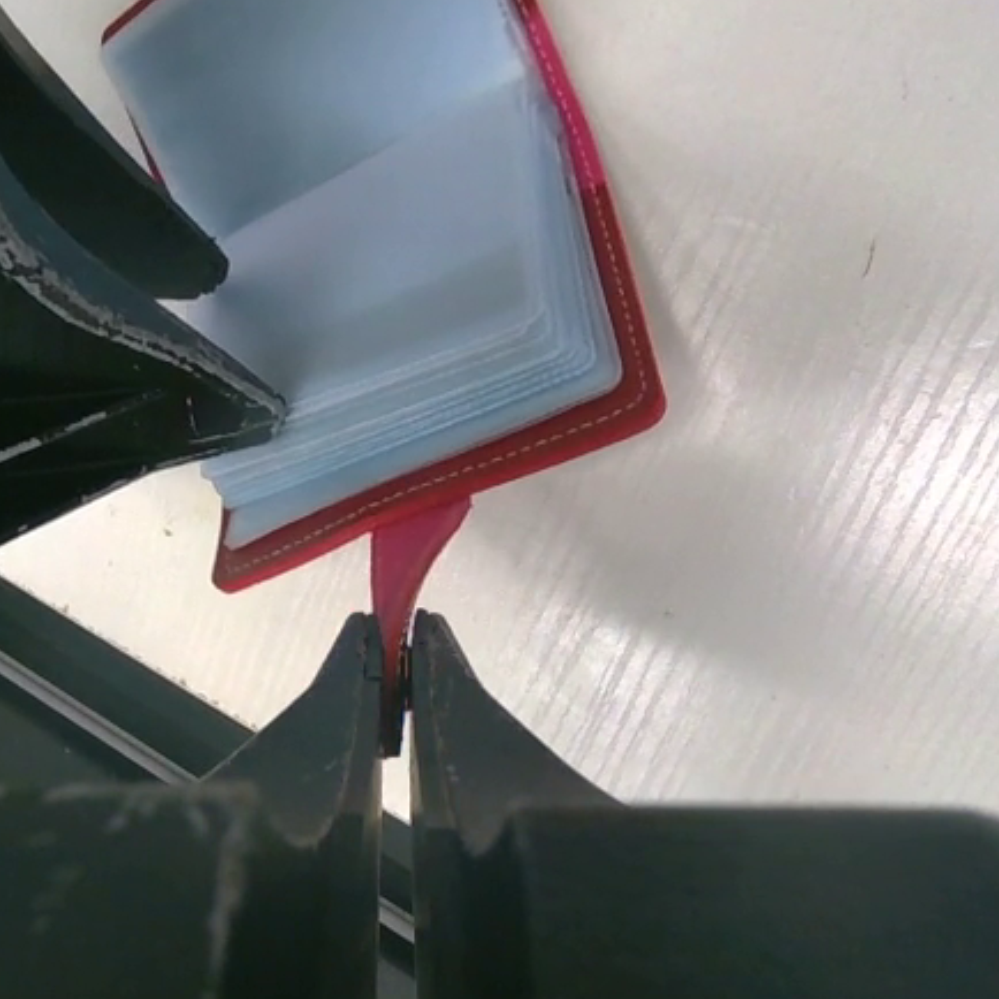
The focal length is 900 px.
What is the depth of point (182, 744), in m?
0.262
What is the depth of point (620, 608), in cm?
20.5
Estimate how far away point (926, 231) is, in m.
0.171
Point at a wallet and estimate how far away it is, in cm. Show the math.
Pixel: (371, 125)
Opposite edges: (229, 272), (609, 191)
Size in pixels = √((609 - 229)² + (272 - 191)²) = 389 px
Actual size ≈ 8.7 cm
Distance from the camera = focal length · actual size / size in pixels = 900 · 8.7 / 389 = 20.1 cm
